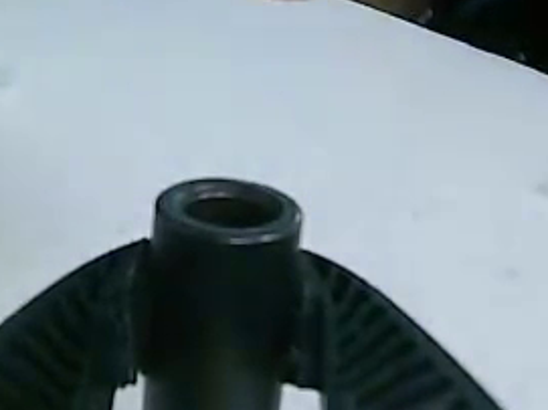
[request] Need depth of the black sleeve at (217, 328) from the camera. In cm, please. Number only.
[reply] 11.8
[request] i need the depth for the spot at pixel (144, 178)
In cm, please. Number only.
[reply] 35.3
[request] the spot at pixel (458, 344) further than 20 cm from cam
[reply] Yes.
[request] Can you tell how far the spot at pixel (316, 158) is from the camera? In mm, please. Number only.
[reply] 375
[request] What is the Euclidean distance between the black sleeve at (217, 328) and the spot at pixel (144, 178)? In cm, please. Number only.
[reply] 24.1
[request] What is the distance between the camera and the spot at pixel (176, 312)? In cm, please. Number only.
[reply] 11.8
